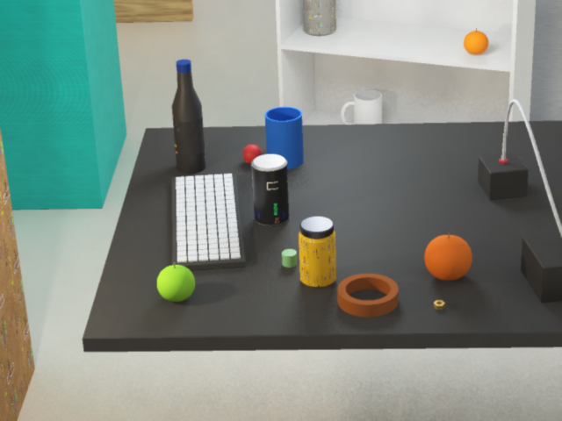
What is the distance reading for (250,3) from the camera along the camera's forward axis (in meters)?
5.615

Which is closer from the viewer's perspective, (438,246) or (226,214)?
(438,246)

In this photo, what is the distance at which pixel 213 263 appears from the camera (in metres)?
2.399

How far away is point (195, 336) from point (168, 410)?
37.10 inches

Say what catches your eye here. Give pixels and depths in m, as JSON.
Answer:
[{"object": "bottle", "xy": [188, 123], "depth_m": 2.700}, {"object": "mug", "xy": [284, 134], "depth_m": 2.718}]

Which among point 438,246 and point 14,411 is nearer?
point 438,246

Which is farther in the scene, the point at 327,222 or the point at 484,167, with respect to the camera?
the point at 484,167

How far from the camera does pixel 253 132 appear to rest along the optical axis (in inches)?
115.11

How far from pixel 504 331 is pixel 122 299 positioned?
0.648 meters

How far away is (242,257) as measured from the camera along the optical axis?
241.1cm

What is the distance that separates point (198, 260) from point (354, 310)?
0.321 meters

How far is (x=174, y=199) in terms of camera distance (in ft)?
8.603

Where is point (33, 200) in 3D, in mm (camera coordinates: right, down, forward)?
(-731, -30, 4014)

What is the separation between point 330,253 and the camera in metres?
2.308

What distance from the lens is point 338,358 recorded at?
10.752 feet

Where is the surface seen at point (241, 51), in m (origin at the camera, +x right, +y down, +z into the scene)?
(-0.151, -0.603, 5.134)

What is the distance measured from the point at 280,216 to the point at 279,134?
0.818ft

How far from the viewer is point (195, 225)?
2517 mm
